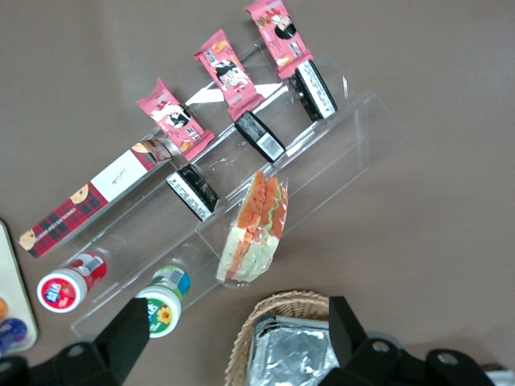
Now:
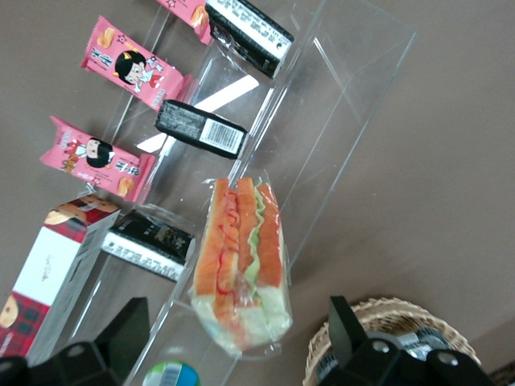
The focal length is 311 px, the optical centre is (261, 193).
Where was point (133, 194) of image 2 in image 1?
[188, 152]
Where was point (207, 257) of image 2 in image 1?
[245, 211]
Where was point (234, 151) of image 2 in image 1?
[273, 158]
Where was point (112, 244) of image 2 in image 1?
[174, 180]
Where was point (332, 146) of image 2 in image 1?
[330, 178]
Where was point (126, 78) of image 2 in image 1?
[220, 77]
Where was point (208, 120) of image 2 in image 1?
[266, 133]
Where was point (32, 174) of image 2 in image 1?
[117, 106]
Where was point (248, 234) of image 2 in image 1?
[268, 209]
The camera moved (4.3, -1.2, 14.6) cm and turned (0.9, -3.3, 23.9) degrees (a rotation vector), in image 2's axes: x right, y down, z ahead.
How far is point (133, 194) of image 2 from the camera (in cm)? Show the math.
In image 1: (188, 152)
Lens distortion: small
Corrected for the turn = (188, 152) rotated by (-0.9, 3.3, -23.9) degrees = (197, 186)
Shift in x = 197 - 133 = 64 px
Pixels from centre = 197 - 261 = -64 px
Depth = (focal length * move right - pixels from centre * move ahead) / shift = (311 * 4.3 - (-64) * 14.6) / 64 = (1337.3 - (-934.4)) / 64 = 2271.7 / 64 = 35.5 cm
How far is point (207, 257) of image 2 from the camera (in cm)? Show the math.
In image 1: (245, 211)
Lens distortion: small
Corrected for the turn = (245, 211) rotated by (-0.9, 3.3, -23.9) degrees = (272, 217)
Shift in x = 272 - 207 = 65 px
Pixels from centre = 272 - 261 = 11 px
Depth = (focal length * move right - pixels from centre * move ahead) / shift = (311 * 4.3 - 11 * 14.6) / 65 = (1337.3 - 160.6) / 65 = 1176.7 / 65 = 18.1 cm
